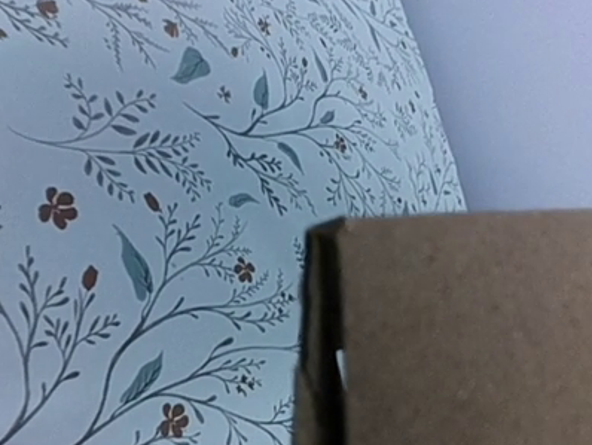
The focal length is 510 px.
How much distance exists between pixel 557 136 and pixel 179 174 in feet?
1.818

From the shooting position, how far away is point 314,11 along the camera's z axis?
41.7 centimetres

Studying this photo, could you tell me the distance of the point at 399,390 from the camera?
0.179ft

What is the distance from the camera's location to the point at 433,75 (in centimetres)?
70.8

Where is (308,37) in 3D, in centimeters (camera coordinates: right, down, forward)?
(0.8, -14.9, 39.4)

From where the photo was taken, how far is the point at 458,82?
0.686m

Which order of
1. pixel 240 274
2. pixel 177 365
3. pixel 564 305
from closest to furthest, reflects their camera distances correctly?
pixel 564 305 → pixel 177 365 → pixel 240 274

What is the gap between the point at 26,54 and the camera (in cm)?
18.4

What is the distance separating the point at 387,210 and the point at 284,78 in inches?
5.71

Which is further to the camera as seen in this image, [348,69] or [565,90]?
[565,90]

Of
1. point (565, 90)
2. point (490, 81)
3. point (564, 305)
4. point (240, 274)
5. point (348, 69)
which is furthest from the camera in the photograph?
point (490, 81)

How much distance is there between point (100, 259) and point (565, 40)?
65.7 cm

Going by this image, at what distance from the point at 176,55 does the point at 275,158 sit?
0.088 meters

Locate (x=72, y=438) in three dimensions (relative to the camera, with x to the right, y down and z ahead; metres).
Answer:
(-0.081, 0.073, 0.156)

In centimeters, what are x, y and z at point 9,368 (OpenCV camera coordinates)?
(-9.7, 4.6, 14.7)

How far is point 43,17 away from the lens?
0.195 m

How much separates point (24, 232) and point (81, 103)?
6.5 cm

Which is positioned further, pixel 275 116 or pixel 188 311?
pixel 275 116

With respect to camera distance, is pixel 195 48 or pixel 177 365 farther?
pixel 195 48

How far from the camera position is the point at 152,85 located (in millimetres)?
240

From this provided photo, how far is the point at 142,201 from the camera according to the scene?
8.54 inches

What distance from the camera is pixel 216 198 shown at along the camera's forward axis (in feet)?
0.841

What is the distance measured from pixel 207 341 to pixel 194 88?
13.3 cm
